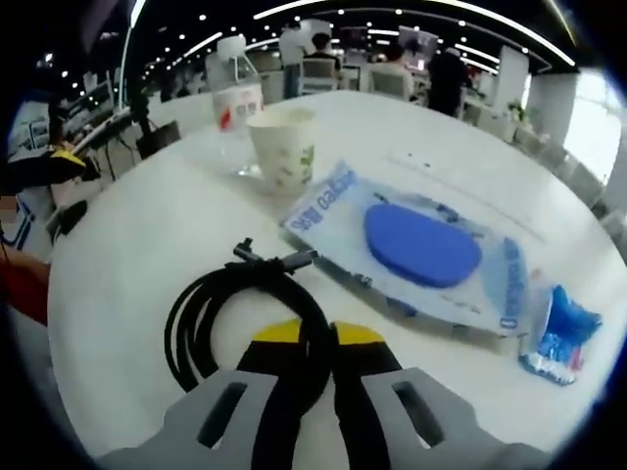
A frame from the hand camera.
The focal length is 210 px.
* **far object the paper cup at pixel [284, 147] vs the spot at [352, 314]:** the paper cup at pixel [284, 147]
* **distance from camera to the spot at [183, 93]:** 295.3 cm
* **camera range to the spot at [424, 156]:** 29.3 cm
